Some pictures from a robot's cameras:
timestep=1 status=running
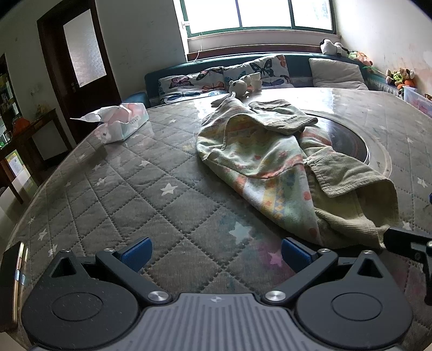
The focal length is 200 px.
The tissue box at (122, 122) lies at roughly 17 in from the camera.
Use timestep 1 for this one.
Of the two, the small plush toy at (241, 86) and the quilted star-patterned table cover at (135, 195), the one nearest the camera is the quilted star-patterned table cover.
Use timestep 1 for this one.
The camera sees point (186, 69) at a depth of 62 in.
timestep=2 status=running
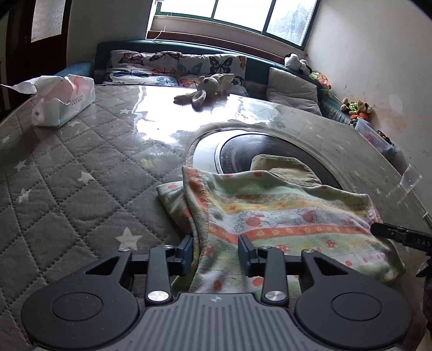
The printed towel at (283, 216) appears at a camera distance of 8 in.
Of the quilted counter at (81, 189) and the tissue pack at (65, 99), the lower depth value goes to the quilted counter.
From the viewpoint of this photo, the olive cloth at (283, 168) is 11 in away.
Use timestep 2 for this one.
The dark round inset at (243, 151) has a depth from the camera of 12 in.
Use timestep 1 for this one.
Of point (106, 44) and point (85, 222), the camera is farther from point (106, 44).
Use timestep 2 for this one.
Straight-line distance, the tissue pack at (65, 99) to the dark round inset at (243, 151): 13 in.
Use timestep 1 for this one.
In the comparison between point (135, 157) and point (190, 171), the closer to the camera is point (190, 171).
